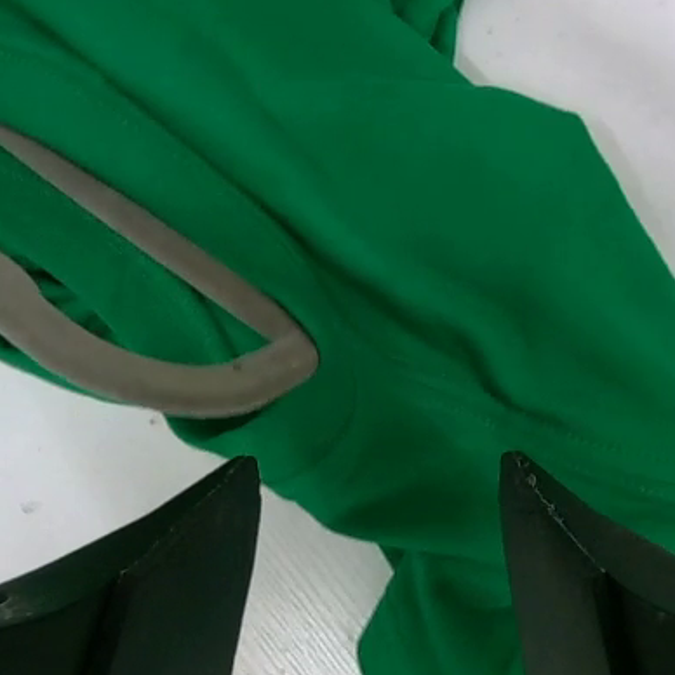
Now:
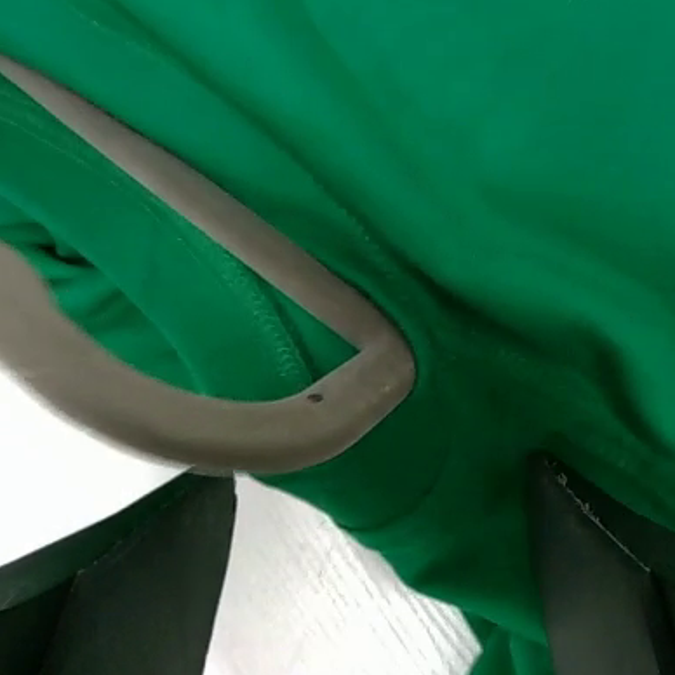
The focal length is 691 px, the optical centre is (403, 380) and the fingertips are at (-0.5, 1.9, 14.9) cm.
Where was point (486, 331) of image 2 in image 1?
[372, 329]
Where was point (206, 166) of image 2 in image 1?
[159, 209]
